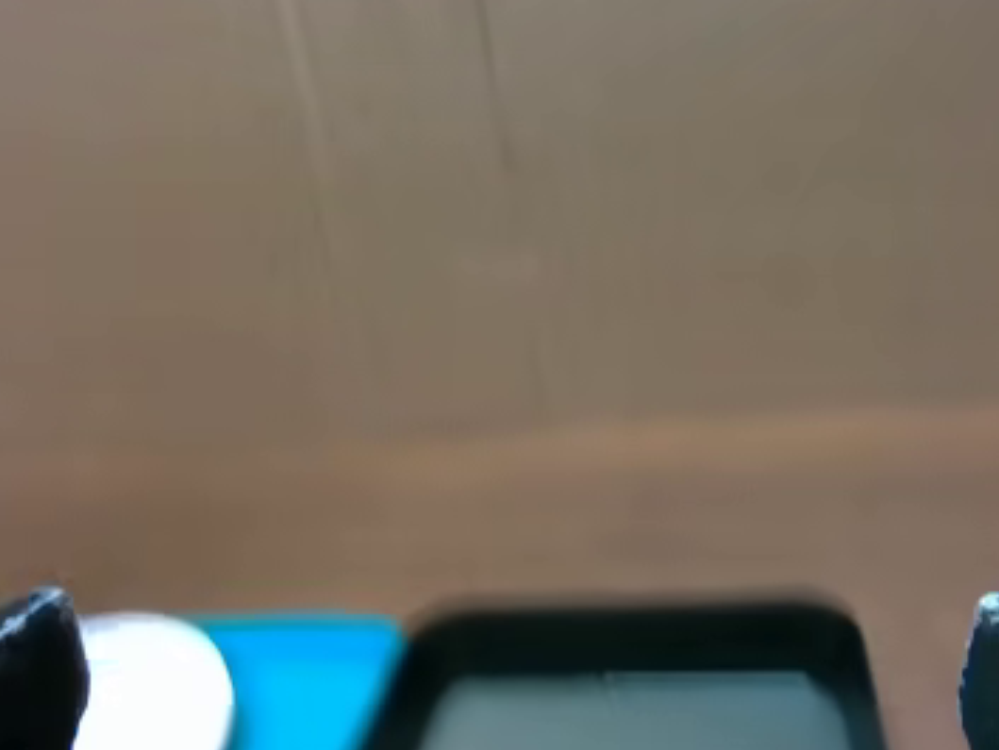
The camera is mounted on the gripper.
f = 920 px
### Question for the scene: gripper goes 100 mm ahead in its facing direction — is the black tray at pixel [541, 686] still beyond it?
Yes.

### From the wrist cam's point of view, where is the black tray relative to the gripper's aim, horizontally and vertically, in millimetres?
Right by 9 mm and down by 248 mm.

